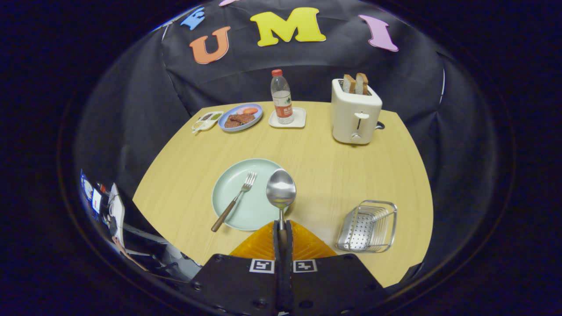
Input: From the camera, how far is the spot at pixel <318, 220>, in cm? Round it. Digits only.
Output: 28
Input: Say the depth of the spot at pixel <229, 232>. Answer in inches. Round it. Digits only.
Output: 11
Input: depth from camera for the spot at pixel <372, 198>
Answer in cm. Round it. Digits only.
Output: 29
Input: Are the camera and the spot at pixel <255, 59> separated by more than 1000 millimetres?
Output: no
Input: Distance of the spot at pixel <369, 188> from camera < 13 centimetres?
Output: no
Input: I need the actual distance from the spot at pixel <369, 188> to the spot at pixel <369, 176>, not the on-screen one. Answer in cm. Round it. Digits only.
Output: 4
